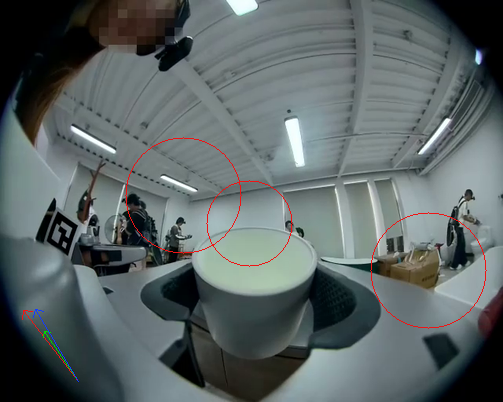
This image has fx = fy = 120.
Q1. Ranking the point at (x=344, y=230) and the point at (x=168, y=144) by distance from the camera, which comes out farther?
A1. The point at (x=344, y=230).

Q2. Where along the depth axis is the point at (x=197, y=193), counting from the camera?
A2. Approximately 5.43 m.

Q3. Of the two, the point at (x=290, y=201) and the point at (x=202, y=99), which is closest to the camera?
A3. The point at (x=202, y=99).

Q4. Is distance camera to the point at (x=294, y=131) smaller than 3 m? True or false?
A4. True.

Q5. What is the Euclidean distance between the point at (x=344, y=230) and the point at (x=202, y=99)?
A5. Approximately 4.36 m.

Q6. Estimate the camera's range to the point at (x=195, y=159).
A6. Approximately 2.97 m.

